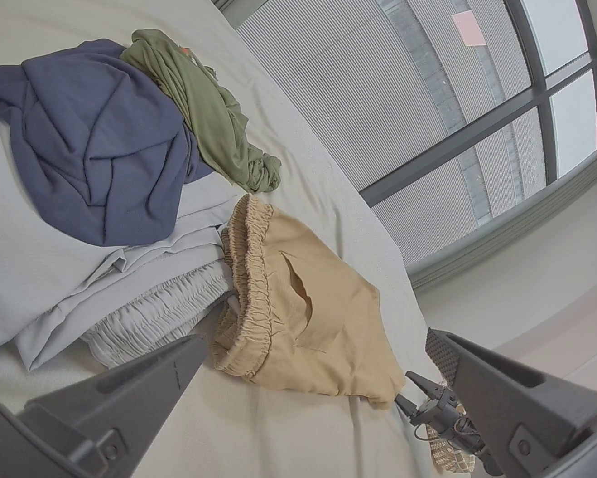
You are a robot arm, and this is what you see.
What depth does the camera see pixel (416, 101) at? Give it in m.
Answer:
1.246 m
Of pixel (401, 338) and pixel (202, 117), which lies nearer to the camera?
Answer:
Pixel (202, 117)
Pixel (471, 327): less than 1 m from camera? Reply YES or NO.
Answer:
NO
